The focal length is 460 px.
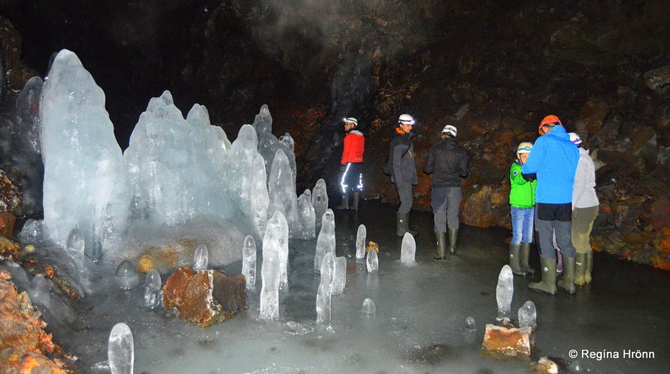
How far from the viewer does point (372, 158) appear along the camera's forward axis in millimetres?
14648

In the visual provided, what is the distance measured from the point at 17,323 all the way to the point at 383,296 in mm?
3819

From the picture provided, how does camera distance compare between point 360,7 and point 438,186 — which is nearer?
point 438,186

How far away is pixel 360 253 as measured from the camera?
7.42 meters

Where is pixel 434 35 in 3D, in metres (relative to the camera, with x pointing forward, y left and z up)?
(16.89, -3.61, 5.52)

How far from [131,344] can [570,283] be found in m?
5.26

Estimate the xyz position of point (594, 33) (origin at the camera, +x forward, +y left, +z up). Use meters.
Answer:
(13.20, -7.38, 4.36)

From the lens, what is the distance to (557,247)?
244 inches

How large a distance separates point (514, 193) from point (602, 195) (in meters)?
3.70

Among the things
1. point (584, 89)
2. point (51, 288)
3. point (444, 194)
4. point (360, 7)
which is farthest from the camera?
point (360, 7)

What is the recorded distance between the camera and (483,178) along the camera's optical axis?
11422mm

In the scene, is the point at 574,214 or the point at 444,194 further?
the point at 444,194

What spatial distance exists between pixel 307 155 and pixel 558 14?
906 cm

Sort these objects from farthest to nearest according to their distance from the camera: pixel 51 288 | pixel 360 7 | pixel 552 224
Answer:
pixel 360 7 → pixel 552 224 → pixel 51 288

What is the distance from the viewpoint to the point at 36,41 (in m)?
18.5

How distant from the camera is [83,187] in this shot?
6.43m

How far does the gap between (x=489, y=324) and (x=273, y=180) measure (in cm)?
474

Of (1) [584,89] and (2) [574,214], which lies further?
(1) [584,89]

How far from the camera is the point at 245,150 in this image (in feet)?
25.6

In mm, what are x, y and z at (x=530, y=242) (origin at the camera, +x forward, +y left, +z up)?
(6910, -2901, -824)

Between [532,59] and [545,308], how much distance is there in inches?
407

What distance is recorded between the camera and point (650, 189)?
8789 mm

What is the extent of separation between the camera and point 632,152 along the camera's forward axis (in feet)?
31.3
